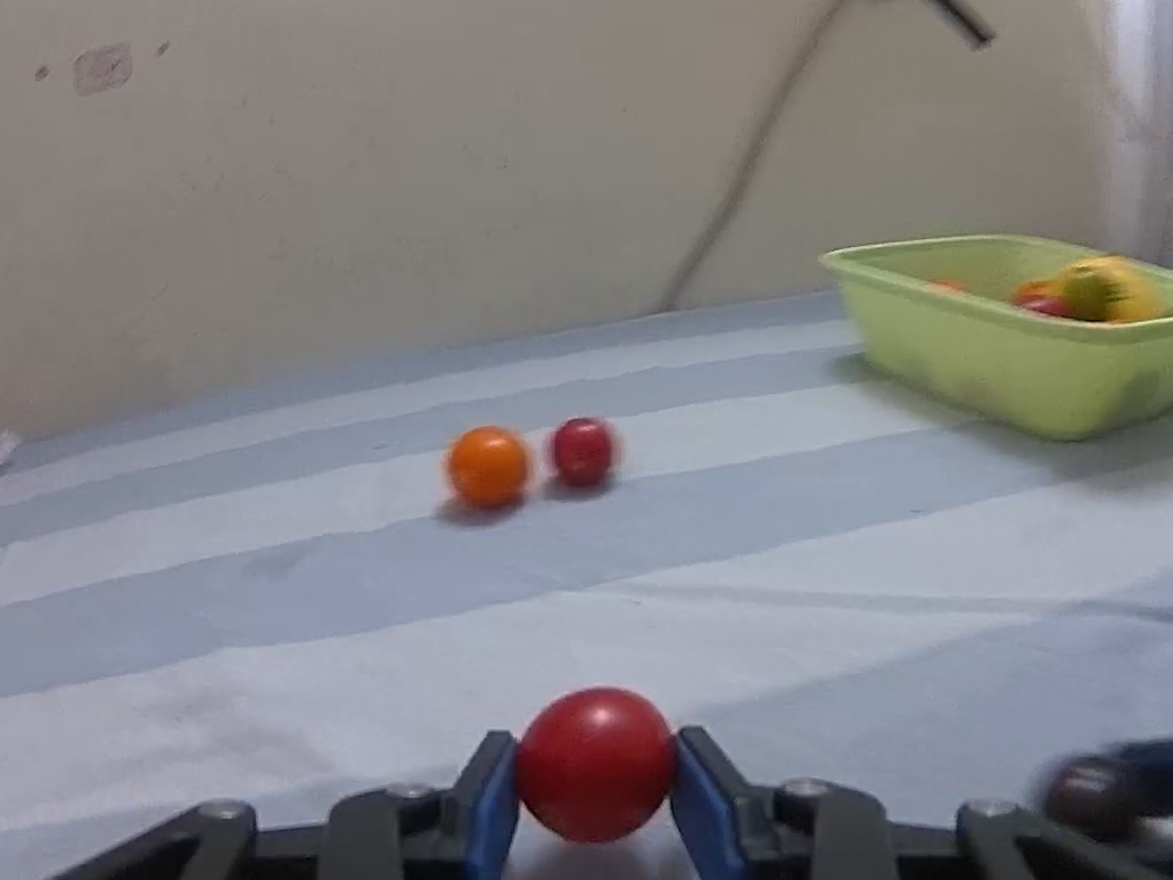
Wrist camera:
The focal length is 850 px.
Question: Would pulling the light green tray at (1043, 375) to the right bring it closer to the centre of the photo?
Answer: no

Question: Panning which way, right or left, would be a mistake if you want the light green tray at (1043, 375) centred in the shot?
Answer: left

